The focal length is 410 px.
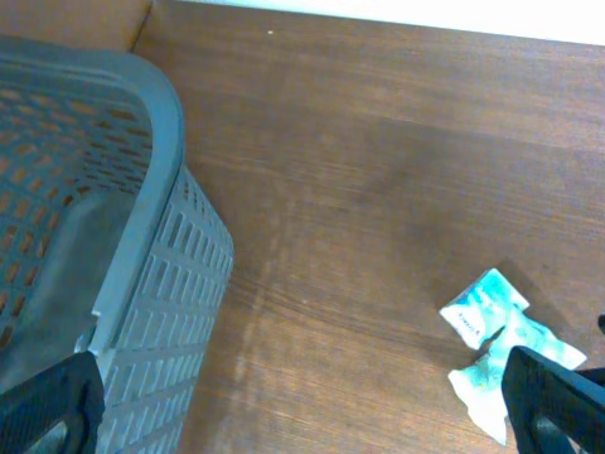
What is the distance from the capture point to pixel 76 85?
0.926 feet

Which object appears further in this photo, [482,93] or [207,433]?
[482,93]

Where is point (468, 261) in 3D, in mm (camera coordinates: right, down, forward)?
(189, 40, 464)

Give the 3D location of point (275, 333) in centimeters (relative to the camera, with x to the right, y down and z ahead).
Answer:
(-3.1, 12.3, 47.4)

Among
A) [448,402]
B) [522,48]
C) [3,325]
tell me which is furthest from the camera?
[522,48]

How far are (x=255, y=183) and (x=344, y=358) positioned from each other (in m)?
0.24

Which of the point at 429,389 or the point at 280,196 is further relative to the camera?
the point at 280,196

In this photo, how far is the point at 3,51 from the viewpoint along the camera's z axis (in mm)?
282

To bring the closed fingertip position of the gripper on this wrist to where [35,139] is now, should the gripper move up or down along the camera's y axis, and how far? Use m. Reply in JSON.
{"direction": "up", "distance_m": 0.123}

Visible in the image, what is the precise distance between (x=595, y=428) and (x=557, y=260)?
451 millimetres

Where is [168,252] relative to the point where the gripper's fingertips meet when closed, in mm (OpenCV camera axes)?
(-91, -16, 185)

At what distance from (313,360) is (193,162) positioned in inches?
11.87

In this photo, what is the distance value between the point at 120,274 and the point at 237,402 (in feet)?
0.99

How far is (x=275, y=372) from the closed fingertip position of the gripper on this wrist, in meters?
0.39

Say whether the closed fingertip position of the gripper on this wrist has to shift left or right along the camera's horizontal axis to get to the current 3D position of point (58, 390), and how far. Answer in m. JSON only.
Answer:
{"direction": "left", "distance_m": 0.048}

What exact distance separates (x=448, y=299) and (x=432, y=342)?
0.05m

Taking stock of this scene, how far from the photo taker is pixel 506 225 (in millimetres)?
469

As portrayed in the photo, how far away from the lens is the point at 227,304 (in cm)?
49.2

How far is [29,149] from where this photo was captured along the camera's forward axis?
436 millimetres

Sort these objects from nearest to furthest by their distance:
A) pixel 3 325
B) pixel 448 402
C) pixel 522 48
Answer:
pixel 448 402, pixel 3 325, pixel 522 48

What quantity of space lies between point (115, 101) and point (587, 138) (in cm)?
51.1

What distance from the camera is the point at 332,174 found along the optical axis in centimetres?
51.9

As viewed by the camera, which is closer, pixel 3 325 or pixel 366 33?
pixel 3 325

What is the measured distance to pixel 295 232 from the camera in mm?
505

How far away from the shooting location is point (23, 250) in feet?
1.58

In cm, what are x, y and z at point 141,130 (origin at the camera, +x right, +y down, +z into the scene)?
(-13.0, -7.8, 33.0)

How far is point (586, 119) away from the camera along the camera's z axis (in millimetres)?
489
